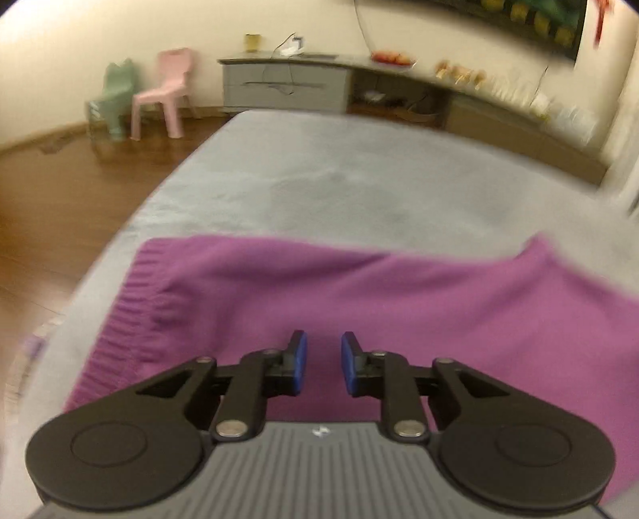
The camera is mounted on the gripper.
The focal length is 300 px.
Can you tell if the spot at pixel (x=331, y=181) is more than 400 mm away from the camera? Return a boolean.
False

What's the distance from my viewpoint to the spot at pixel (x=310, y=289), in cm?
17.6

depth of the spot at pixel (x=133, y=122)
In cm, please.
146.3

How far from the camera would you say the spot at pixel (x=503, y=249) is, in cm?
26.6

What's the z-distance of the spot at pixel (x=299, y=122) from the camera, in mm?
455

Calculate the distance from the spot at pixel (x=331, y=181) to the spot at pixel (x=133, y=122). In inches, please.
71.6

